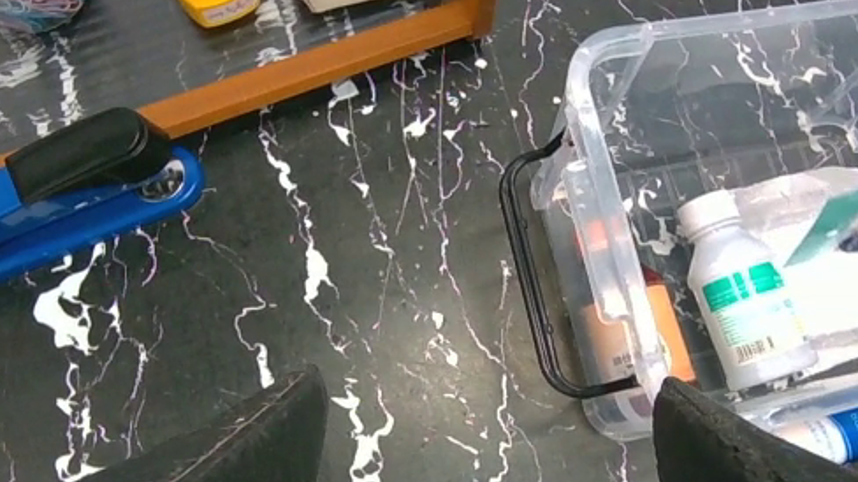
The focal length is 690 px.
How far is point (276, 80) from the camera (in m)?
0.358
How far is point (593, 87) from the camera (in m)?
0.292
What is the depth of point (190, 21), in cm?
38.4
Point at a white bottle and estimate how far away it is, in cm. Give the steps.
Pixel: (735, 278)
Opposite edges: (698, 197), (775, 378)
Span in pixels = sqrt((775 - 698)^2 + (378 - 197)^2) = 197 px
True span ≈ 9.9 cm
Depth = focal length * true span / span in pixels = 690 * 9.9 / 197 = 34.7 cm
